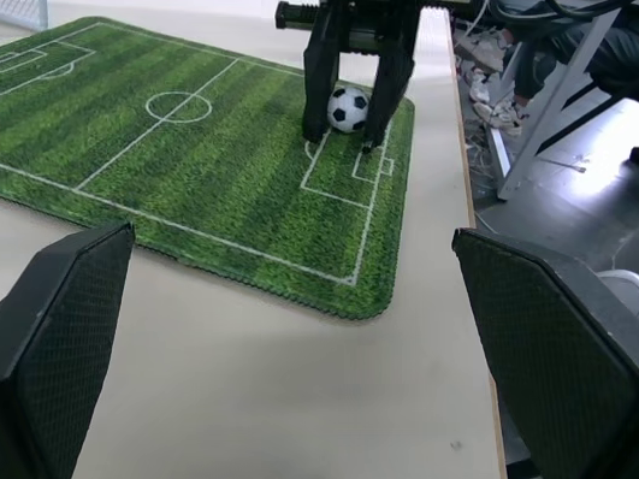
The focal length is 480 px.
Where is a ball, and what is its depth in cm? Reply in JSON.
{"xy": [348, 110], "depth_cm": 25.3}
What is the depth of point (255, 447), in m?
0.119
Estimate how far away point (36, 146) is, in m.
0.202
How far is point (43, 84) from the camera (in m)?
0.250
